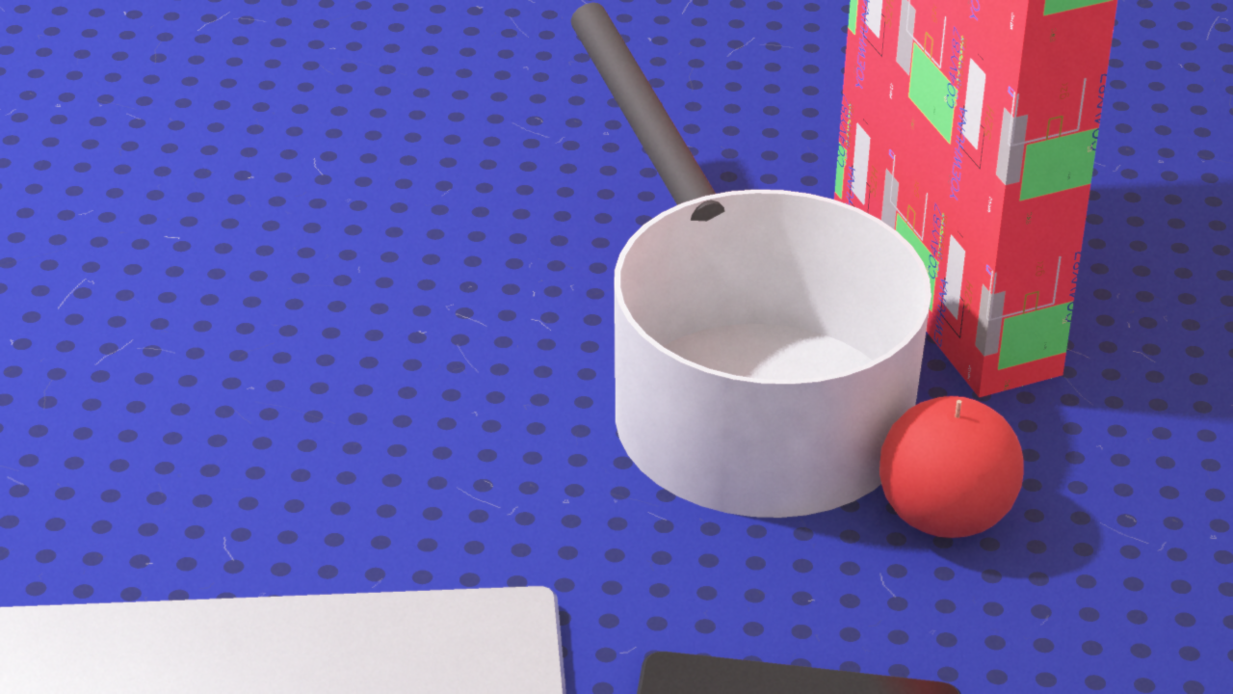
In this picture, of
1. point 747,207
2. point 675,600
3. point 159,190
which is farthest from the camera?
point 159,190

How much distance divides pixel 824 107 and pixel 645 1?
0.543 ft

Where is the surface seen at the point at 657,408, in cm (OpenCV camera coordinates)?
(2.2, 3.2, 159.9)

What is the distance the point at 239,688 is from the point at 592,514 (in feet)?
0.745

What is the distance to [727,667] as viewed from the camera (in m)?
1.514

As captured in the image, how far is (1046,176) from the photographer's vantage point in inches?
63.44

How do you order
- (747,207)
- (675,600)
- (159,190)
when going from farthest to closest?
(159,190)
(747,207)
(675,600)

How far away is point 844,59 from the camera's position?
1.961 meters

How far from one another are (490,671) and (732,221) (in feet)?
1.066

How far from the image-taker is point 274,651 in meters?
1.512

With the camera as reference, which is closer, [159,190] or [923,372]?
[923,372]

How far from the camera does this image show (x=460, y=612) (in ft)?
5.039

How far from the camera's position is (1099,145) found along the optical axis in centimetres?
189.1

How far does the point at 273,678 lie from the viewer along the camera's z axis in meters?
1.497

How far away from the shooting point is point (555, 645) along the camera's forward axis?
1.519 meters

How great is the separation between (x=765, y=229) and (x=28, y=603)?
0.458 metres

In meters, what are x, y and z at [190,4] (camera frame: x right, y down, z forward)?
(-0.282, -0.227, 1.996)

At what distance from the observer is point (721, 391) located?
1.564m

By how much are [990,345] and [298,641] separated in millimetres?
426

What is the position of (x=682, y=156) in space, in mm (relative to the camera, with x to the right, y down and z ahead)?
(37, -107, 1698)

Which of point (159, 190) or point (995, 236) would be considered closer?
point (995, 236)

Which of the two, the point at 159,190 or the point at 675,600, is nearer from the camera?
the point at 675,600

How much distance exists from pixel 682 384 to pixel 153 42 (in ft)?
1.822
